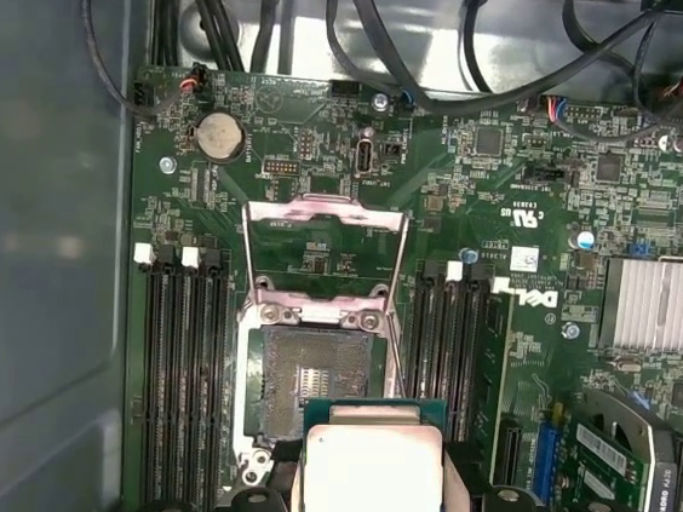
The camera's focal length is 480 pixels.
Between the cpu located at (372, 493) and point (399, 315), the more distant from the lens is point (399, 315).
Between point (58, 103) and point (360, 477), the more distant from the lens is point (58, 103).
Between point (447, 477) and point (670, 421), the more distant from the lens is point (670, 421).
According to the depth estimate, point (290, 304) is 8.7 inches from the camera.
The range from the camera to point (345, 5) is 9.3 inches.
